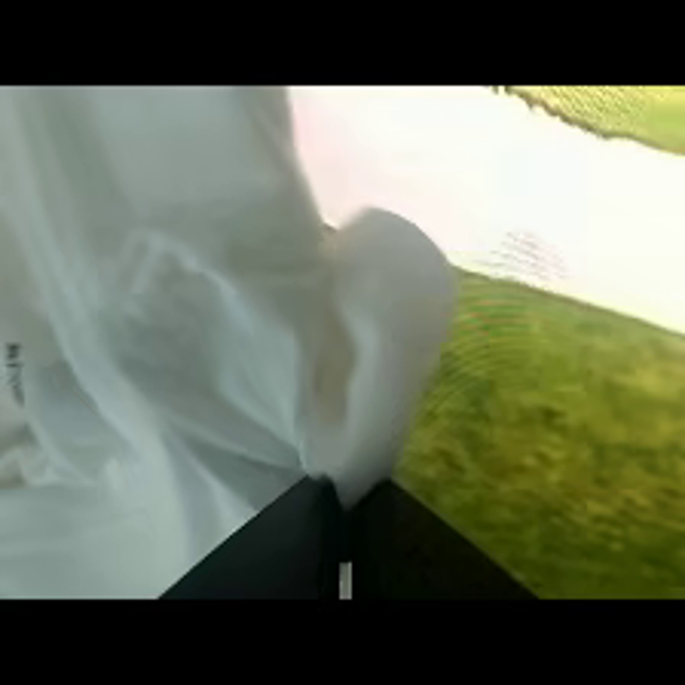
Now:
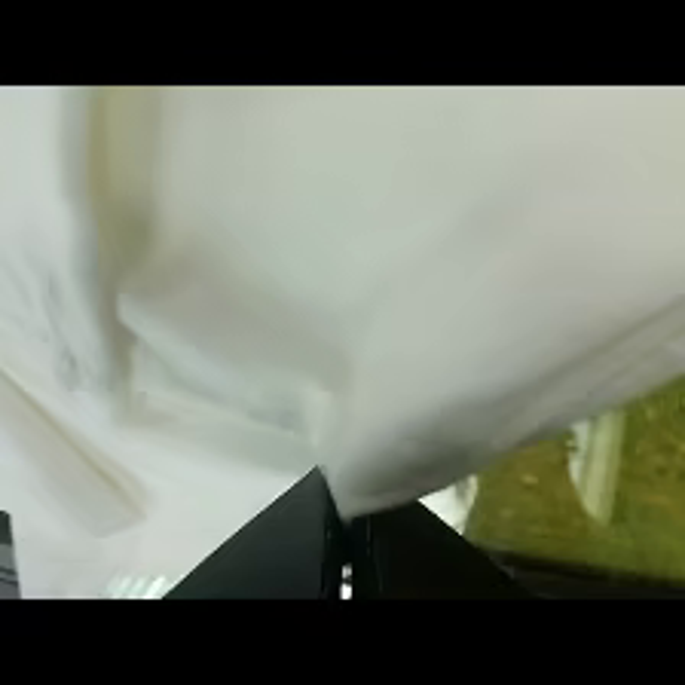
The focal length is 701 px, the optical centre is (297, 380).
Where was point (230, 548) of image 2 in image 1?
on the gripper
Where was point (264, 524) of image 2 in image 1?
on the gripper
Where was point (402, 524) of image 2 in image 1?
on the gripper
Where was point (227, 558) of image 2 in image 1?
on the gripper
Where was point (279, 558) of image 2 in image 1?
on the gripper
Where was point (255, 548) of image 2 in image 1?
on the gripper
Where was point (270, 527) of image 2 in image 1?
on the gripper
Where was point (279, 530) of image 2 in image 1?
on the gripper
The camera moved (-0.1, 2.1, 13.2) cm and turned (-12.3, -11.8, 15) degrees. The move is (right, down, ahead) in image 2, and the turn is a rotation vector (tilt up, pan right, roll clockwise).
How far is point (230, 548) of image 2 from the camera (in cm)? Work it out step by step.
Match in image 1: it moves with the camera, so can't triangulate
Depth ≈ 11.4 cm
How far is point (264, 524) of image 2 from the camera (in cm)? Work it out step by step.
Match in image 1: it moves with the camera, so can't triangulate
Depth ≈ 12.5 cm
